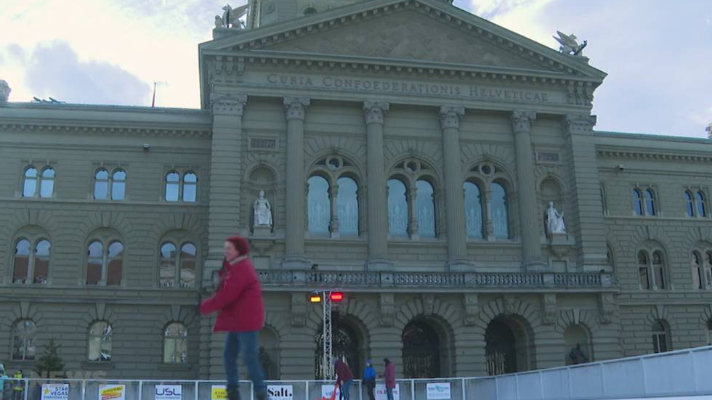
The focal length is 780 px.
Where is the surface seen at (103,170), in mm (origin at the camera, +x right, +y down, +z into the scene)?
(-13987, -1650, 43210)

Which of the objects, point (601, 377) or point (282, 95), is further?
point (282, 95)

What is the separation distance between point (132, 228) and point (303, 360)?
12.5m

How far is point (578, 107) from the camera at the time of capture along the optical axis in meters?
44.6

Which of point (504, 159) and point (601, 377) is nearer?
point (601, 377)

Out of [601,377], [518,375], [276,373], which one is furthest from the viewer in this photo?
[276,373]

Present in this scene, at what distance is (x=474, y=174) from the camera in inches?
1701

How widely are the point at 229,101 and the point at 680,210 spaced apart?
29483 mm

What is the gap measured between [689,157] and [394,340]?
998 inches

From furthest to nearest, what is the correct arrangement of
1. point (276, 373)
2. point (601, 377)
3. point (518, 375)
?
point (276, 373) > point (518, 375) > point (601, 377)

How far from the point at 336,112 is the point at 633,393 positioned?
80.4 ft

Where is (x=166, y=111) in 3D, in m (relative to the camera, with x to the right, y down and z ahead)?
(-10.75, -5.01, 44.13)

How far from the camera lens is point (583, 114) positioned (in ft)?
146

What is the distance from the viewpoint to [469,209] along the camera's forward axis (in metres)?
43.1

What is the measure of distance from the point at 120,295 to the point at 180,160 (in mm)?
8101

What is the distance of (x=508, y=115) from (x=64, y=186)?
81.4 ft

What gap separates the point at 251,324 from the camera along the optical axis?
8597 mm

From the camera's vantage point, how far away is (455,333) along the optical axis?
38802mm

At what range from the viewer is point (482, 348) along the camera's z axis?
3914cm

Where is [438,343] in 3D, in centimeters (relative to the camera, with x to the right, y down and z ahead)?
(432, 749, 4083)

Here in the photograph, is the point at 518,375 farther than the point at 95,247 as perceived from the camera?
No

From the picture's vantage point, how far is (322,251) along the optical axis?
40.0m

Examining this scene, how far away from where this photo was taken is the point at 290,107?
134 feet
